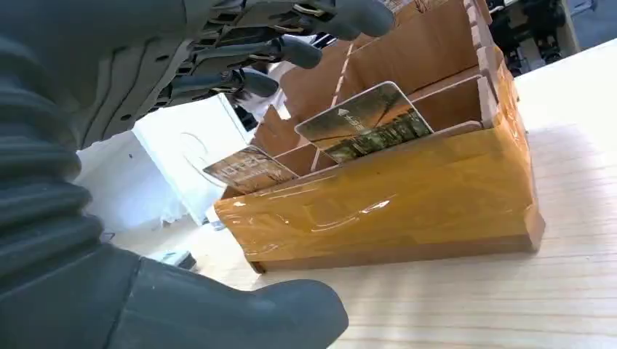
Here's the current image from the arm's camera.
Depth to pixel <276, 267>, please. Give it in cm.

24.3

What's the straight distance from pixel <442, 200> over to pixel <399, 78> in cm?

16.0

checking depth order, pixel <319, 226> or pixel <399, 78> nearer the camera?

pixel <319, 226>

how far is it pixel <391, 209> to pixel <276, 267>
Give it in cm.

11.9

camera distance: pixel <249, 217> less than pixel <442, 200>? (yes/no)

No

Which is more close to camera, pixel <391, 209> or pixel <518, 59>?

pixel <391, 209>

